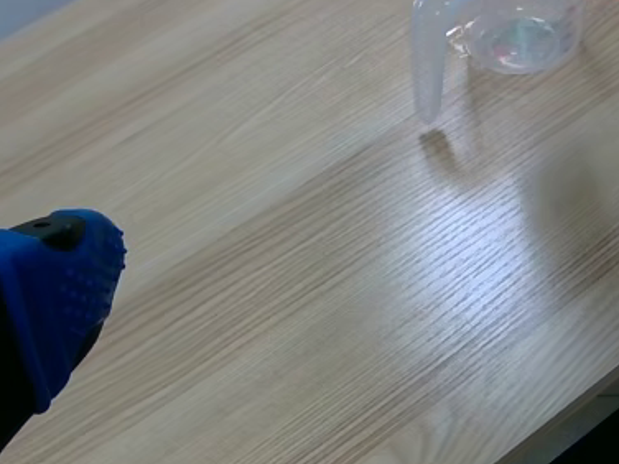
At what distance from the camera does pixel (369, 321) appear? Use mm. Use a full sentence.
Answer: The camera is separated from pixel (369, 321) by 332 millimeters.
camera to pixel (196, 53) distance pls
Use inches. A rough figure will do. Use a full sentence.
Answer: The depth of pixel (196, 53) is 21 inches.
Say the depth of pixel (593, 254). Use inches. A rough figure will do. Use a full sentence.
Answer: Measured from the camera, pixel (593, 254) is 13 inches away.
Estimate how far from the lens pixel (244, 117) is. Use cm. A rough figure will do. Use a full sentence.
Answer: From the viewpoint of this photo, pixel (244, 117) is 46 centimeters away.
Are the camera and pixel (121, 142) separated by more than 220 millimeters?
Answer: yes
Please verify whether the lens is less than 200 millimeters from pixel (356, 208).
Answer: no
